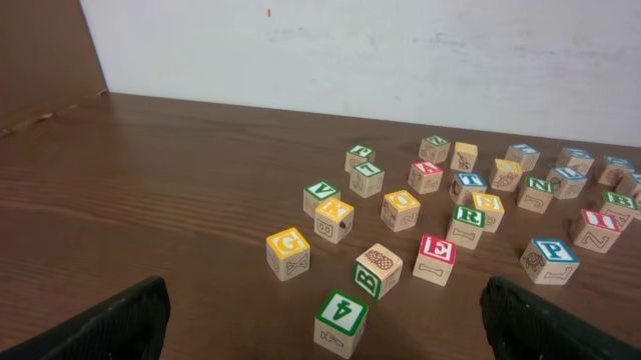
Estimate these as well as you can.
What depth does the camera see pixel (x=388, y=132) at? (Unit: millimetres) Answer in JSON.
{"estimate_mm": 559}

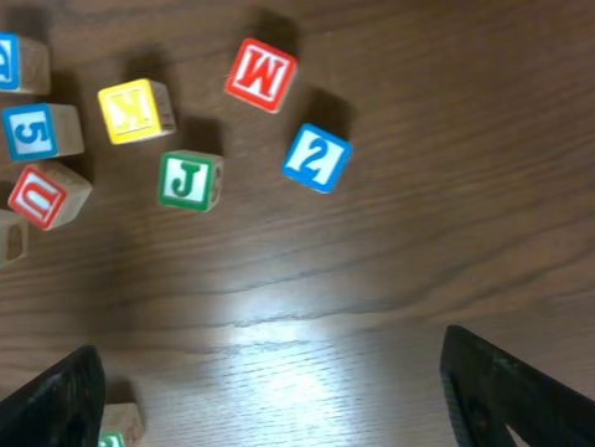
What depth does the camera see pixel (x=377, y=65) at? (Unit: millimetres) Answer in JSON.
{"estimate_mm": 237}

